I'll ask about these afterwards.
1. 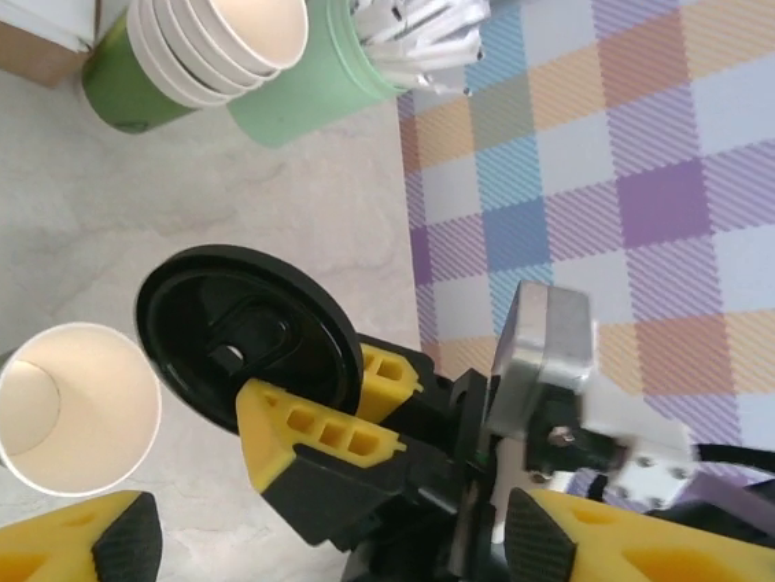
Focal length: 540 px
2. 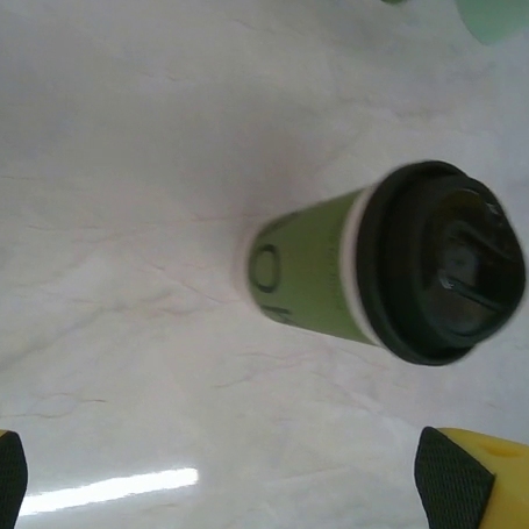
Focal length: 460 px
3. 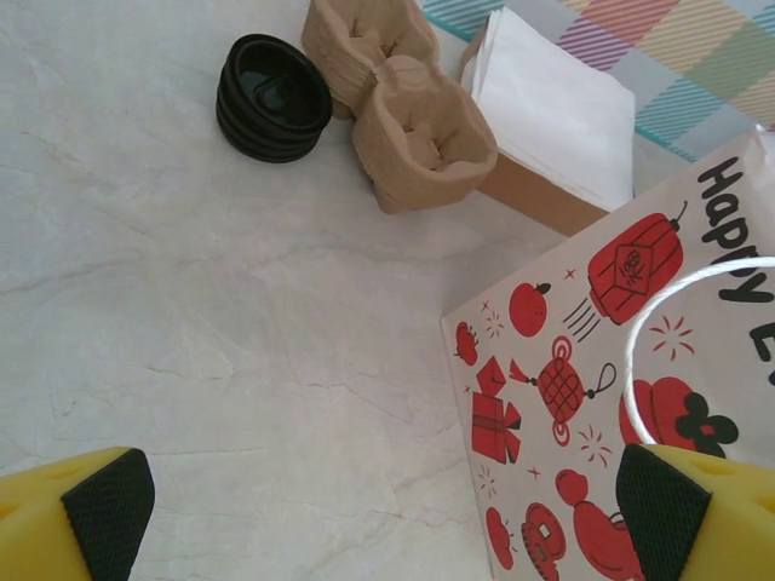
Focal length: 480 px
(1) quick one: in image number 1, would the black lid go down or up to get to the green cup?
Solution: Up
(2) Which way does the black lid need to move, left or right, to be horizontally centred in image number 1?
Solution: Right
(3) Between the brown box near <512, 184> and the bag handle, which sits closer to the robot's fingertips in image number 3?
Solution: The bag handle
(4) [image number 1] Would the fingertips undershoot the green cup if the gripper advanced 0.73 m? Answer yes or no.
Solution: No
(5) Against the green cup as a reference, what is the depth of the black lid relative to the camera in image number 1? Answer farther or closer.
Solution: Closer
